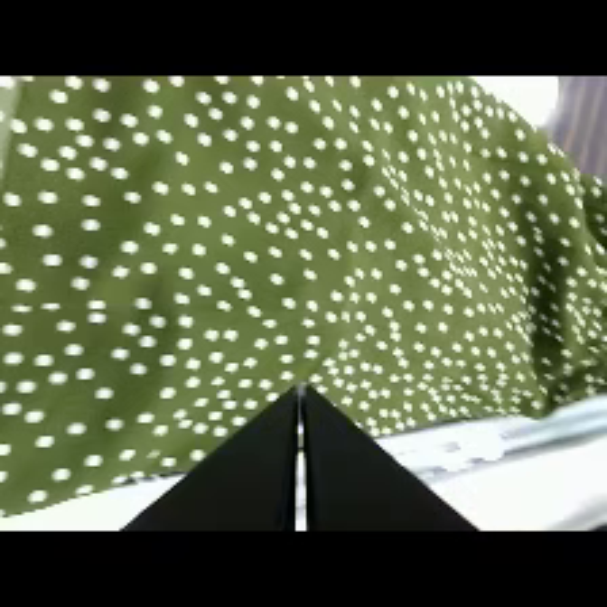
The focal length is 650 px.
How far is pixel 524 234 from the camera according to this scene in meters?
0.46

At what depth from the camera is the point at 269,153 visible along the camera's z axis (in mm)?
328

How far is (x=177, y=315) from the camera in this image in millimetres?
312

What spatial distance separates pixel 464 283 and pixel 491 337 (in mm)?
50

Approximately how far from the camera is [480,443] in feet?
1.64

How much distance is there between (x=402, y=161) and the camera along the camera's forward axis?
381mm

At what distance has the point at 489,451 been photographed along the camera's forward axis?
1.669ft

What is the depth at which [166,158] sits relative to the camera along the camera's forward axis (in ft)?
0.97

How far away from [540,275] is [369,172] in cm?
19.1

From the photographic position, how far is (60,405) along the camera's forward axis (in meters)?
0.29

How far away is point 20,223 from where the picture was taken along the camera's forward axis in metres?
0.27

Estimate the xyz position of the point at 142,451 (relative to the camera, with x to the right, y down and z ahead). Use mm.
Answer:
(-68, 67, 316)

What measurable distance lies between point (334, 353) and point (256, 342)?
0.179 ft

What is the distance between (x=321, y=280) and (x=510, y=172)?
0.573 feet

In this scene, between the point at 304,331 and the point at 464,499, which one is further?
the point at 464,499

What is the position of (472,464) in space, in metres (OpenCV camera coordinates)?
(0.146, 0.116, 0.500)

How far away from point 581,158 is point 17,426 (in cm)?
44.1

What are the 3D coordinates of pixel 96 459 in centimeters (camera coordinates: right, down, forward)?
(-8.7, 6.8, 30.3)

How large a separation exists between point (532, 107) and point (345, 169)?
0.594 ft

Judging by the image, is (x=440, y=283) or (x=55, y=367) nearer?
(x=55, y=367)

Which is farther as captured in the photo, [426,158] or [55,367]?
[426,158]
